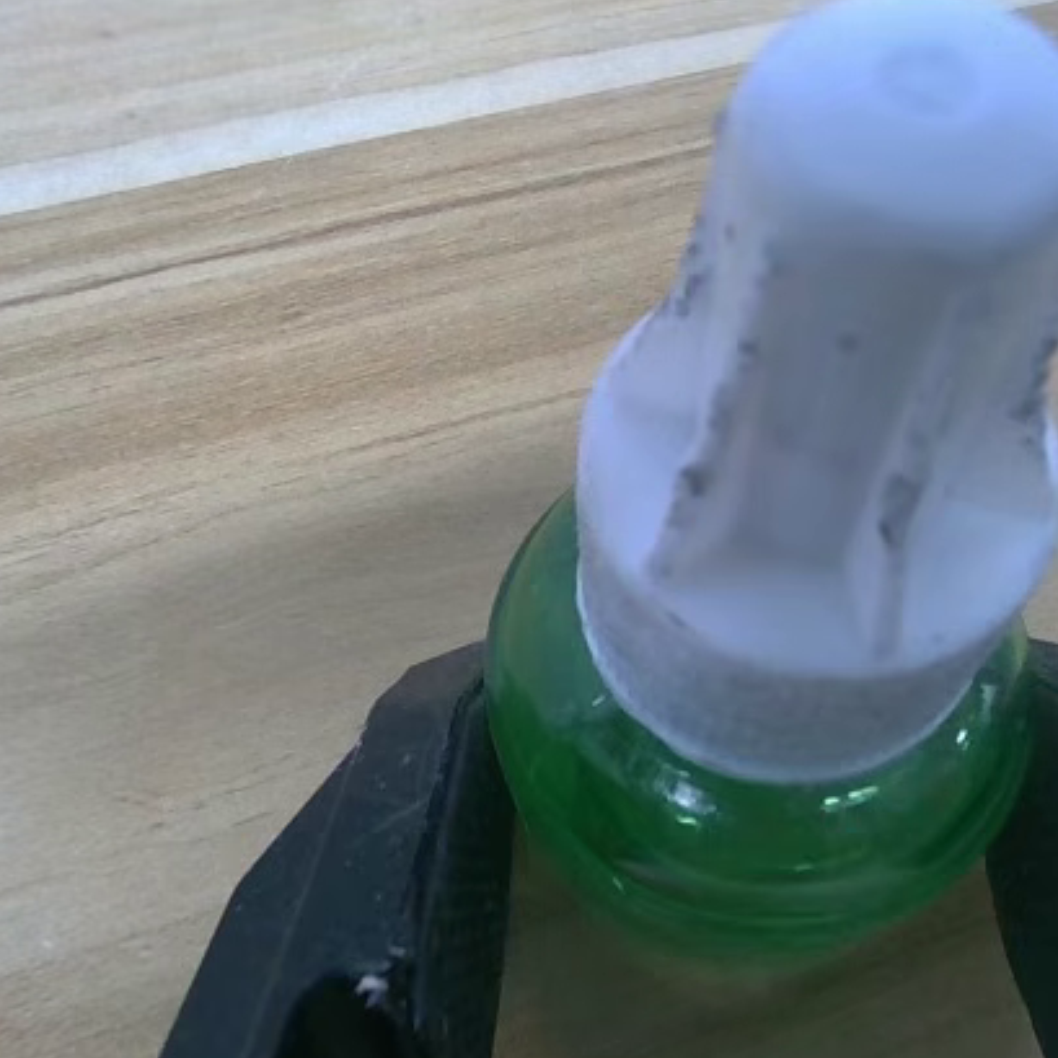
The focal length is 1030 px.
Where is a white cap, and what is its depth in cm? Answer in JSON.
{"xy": [761, 598], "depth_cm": 5.6}
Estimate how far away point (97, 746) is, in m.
0.104
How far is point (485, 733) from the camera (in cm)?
7.5
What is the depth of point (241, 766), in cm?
10.4
